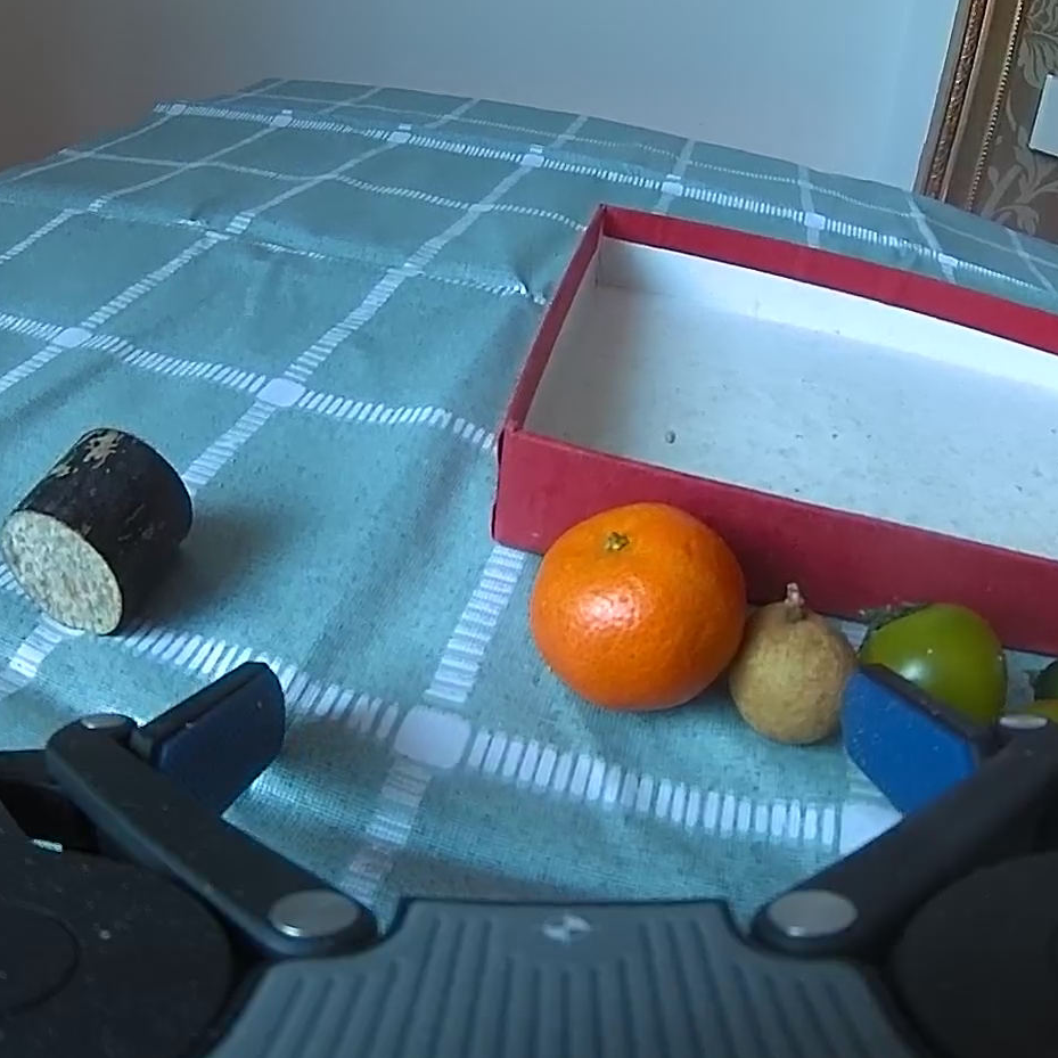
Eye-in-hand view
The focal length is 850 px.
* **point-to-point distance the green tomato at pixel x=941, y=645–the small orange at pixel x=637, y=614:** 6 centimetres
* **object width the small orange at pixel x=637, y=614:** 4 centimetres
